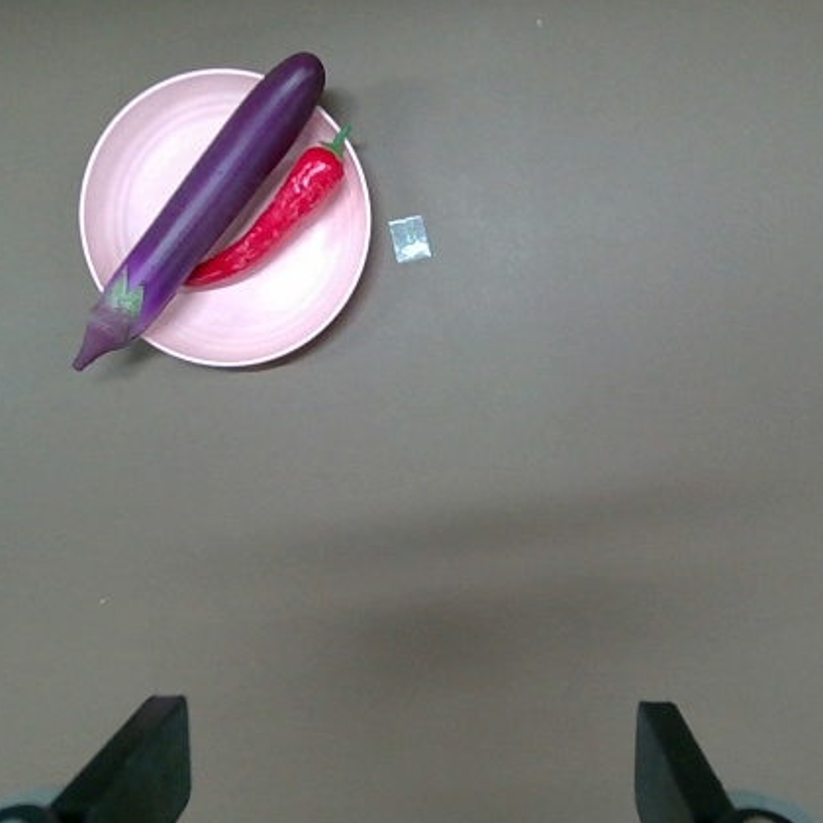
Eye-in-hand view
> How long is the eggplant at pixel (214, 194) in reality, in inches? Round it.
Around 10 in long.
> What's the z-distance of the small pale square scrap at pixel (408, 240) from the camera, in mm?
About 535 mm.
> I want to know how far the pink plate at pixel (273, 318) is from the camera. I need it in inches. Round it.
Depth: 21 in.
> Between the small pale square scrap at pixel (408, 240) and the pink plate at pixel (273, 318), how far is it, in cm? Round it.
Just about 11 cm.
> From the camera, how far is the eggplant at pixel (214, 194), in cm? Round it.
That's 48 cm.
